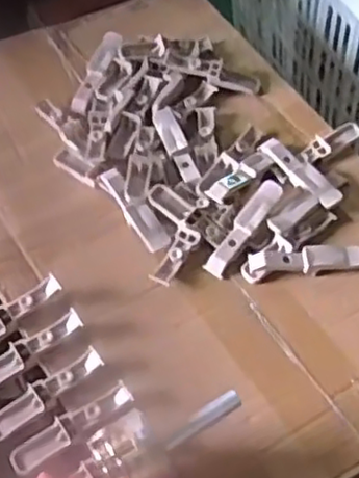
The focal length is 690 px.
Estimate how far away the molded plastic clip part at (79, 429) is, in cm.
52.9
